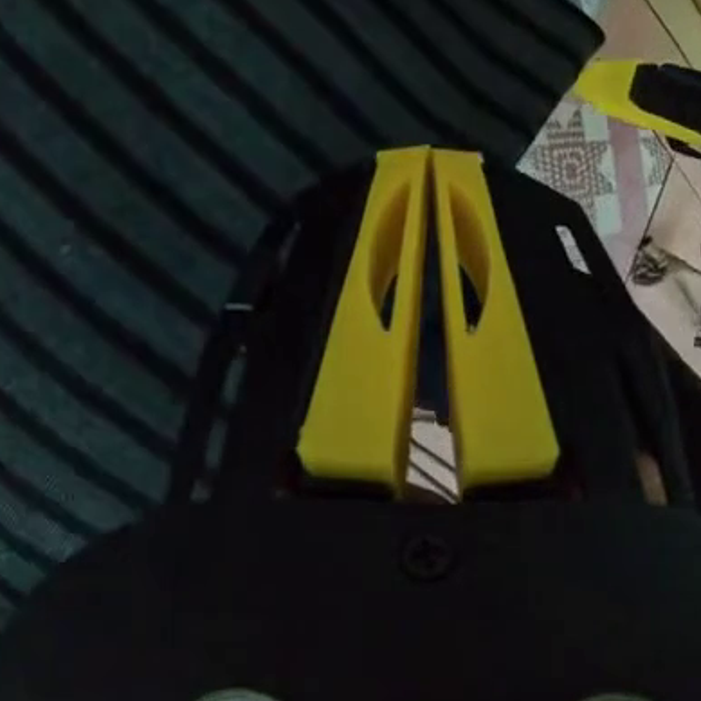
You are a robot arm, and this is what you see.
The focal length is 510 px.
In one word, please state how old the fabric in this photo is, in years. Indeterminable
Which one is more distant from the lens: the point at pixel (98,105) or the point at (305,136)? point at (305,136)
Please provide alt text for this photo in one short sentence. The yellow jaws of a black gripper are positioned near dark striped fabric.
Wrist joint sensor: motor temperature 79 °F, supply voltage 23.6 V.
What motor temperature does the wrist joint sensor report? 79 °F
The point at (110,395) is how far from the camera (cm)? 22.6
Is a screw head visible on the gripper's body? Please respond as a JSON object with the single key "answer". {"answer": "yes"}
